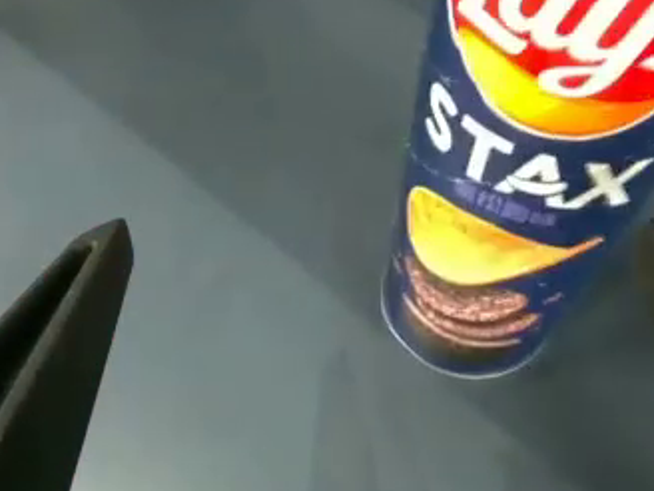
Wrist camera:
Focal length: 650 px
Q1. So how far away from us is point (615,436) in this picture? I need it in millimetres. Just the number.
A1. 219

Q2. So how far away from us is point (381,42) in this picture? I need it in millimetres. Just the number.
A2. 320

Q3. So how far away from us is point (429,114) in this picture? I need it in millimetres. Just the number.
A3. 139

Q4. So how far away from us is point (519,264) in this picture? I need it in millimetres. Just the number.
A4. 158

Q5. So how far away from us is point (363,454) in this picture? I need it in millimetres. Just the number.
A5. 216

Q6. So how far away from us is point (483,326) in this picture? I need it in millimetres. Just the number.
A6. 191

